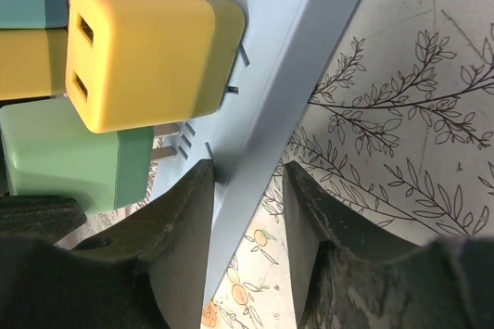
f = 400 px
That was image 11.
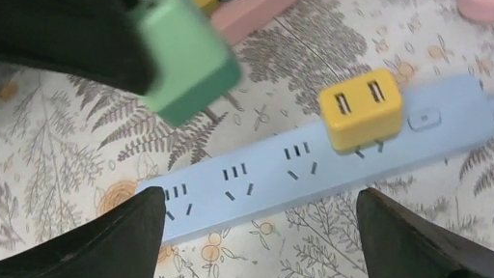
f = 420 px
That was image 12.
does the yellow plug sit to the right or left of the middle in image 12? right
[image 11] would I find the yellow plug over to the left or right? left
